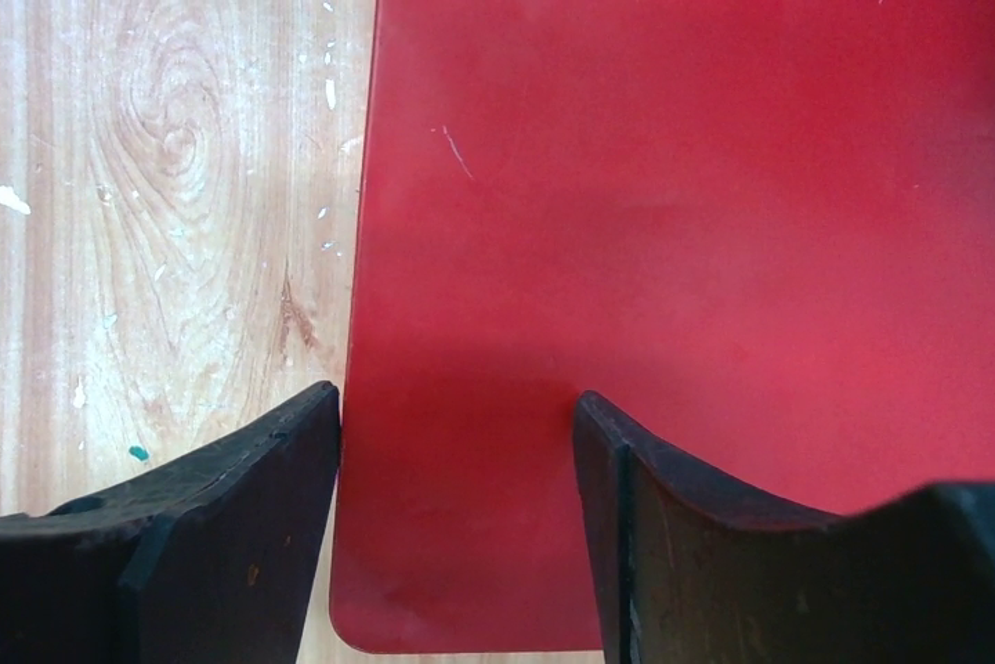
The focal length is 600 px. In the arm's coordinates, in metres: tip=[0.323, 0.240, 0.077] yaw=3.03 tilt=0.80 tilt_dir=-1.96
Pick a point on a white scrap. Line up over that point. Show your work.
White scrap: at (3, 194)
Going straight down, the gripper lands at: (455, 400)
Gap right in the picture ≈ -0.122 m
Gap up in the picture ≈ 0.057 m
Picture right, in the arm's axes = (cos(yaw), sin(yaw)) = (cos(3.03), sin(3.03)) = (-0.994, 0.111)
Picture up, in the arm's axes = (-sin(yaw), cos(yaw)) = (-0.111, -0.994)
Move = gap right * picture right + gap up * picture up = -0.122 * (-0.994, 0.111) + 0.057 * (-0.111, -0.994) = (0.115, -0.070) m
Goal = tip + move = (0.323, 0.240) + (0.115, -0.070) = (0.438, 0.170) m
Length of the move = sqrt(0.115^2 + (-0.070)^2) = 0.135 m
Already lined up (within 0.02 m)? 0.135 >= 0.02, so no
